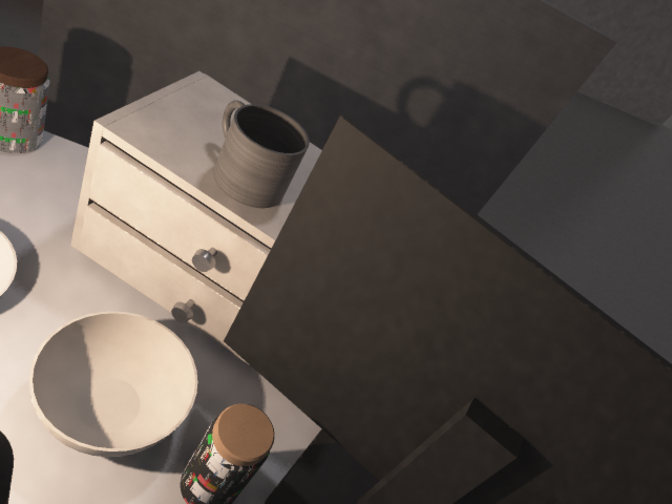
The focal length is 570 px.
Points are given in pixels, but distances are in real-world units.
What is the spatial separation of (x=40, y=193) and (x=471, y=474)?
69.2cm

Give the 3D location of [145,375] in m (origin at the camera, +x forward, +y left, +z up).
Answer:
(0.688, 0.231, -0.149)

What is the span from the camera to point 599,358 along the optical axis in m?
0.439

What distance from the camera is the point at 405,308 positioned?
512 millimetres

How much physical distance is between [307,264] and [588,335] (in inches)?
10.02

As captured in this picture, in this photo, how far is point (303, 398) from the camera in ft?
2.088

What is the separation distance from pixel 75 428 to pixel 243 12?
793 millimetres

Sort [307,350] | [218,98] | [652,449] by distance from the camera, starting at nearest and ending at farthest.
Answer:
[652,449], [307,350], [218,98]

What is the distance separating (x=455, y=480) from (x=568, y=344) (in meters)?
0.181

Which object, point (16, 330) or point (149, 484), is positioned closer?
point (149, 484)

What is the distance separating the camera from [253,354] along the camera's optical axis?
649 millimetres

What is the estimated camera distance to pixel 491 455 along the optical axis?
0.499 meters

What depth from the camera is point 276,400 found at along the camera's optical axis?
75.6 centimetres

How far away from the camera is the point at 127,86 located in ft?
3.881

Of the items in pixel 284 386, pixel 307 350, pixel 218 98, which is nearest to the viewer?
pixel 307 350

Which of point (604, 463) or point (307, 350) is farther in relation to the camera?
point (307, 350)

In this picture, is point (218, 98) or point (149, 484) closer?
point (149, 484)

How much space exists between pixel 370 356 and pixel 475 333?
0.384ft

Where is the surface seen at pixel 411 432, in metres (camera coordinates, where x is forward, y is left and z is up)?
(0.574, -0.076, -0.182)

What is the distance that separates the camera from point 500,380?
0.494m

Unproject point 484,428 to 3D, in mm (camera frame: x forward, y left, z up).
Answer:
(493, -129, -153)

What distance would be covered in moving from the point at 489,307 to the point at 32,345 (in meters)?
0.525

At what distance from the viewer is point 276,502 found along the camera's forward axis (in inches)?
25.68
